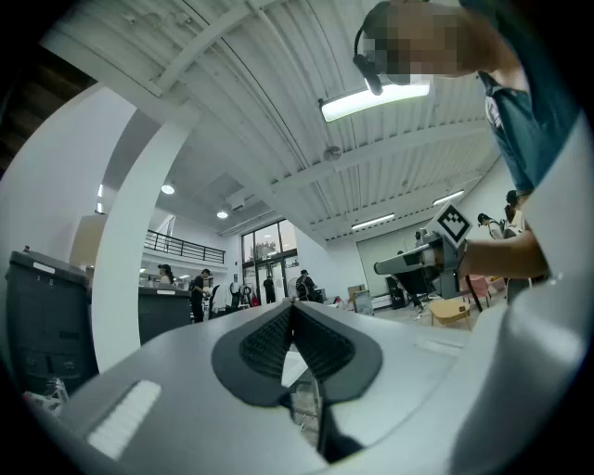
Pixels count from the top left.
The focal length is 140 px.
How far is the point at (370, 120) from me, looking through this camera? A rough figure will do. The camera is 130 centimeters from the point at (370, 120).
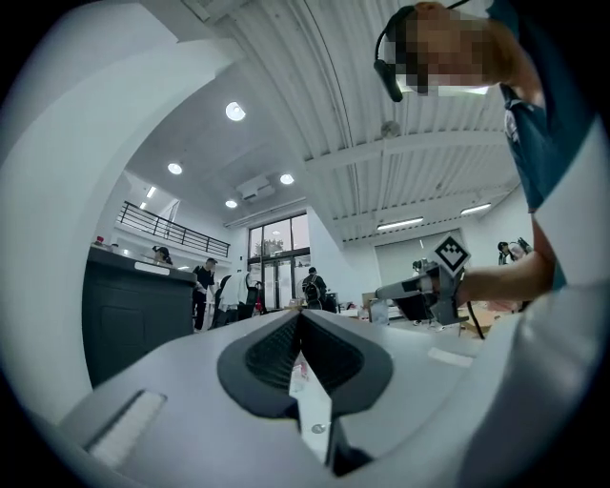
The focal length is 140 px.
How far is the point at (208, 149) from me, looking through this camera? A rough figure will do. The camera is 377 centimeters from the point at (208, 149).
